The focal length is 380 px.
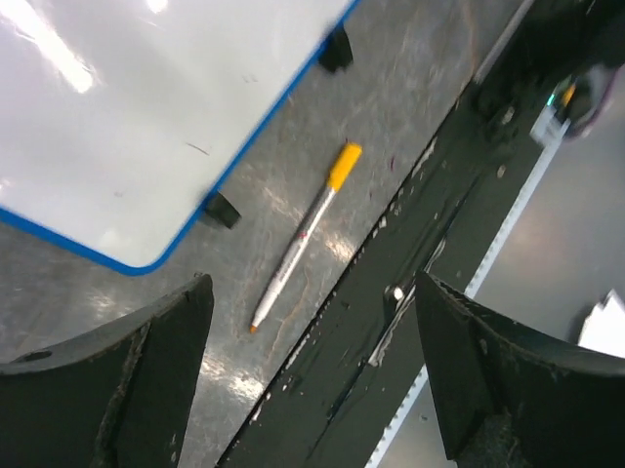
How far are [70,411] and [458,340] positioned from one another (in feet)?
0.299

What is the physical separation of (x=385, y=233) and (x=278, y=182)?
0.341ft

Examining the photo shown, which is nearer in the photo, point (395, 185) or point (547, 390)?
point (547, 390)

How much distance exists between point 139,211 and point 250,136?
0.088 meters

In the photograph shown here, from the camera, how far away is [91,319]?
0.253 meters

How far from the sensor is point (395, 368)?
340 millimetres

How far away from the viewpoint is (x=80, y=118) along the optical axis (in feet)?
0.596

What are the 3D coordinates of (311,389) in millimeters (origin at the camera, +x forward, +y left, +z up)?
(312, 6, -127)

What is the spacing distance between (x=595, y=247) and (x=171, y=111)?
470 millimetres

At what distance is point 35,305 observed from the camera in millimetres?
241

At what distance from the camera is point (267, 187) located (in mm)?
295

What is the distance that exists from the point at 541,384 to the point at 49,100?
0.209 meters

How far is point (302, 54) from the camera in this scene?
10.60 inches

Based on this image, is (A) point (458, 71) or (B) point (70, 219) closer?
(B) point (70, 219)

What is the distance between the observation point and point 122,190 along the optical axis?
0.210 m

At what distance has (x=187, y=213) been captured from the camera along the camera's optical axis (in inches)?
9.70

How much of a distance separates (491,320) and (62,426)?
94 mm

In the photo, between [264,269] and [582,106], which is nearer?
[264,269]

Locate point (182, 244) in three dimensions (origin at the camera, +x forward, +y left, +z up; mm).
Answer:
(272, 97, -7)

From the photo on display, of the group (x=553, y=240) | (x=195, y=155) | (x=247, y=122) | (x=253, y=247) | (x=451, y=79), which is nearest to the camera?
(x=195, y=155)

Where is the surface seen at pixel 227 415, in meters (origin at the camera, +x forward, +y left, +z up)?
(0.288, 0.069, -0.137)

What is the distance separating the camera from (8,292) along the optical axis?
0.772 ft

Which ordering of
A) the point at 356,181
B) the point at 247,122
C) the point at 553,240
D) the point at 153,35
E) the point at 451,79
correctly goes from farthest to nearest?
the point at 553,240
the point at 451,79
the point at 356,181
the point at 247,122
the point at 153,35
